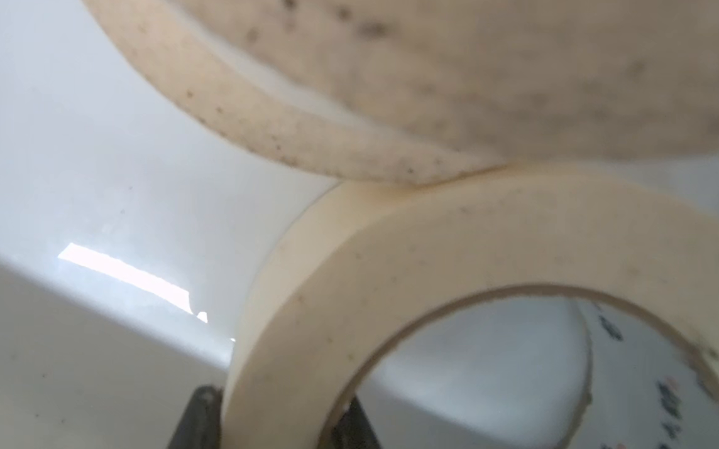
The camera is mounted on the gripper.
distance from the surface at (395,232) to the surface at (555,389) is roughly eighty-nine millimetres
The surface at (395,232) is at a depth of seventy-four millimetres.
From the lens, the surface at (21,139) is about ninety-one millimetres away.
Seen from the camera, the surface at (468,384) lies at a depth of one hundred thirty-three millimetres.
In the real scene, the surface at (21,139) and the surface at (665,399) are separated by one hundred fifty-six millimetres, point to point.
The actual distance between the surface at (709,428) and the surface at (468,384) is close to forty-eight millimetres.
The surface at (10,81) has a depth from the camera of eighty-seven millimetres.
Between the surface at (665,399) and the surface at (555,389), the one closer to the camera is the surface at (665,399).
